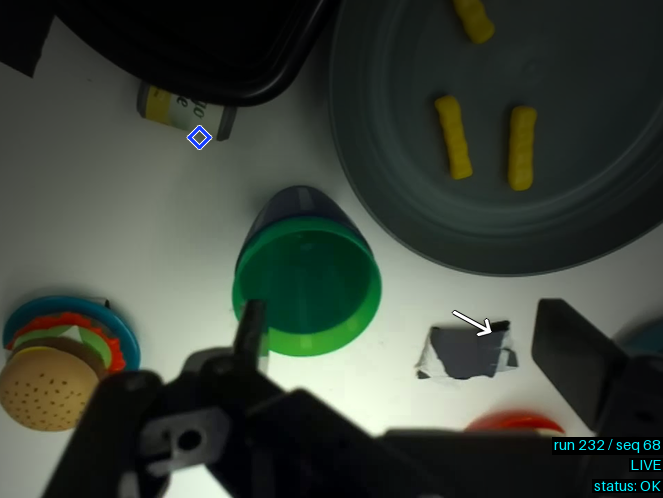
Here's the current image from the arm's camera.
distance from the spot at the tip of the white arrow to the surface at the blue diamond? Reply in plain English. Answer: Straight-line distance, the spot at the tip of the white arrow to the surface at the blue diamond: 0.262 m.
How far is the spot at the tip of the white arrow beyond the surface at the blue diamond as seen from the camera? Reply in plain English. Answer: The front-to-back separation from the surface at the blue diamond back to the spot at the tip of the white arrow is 0.085 m.
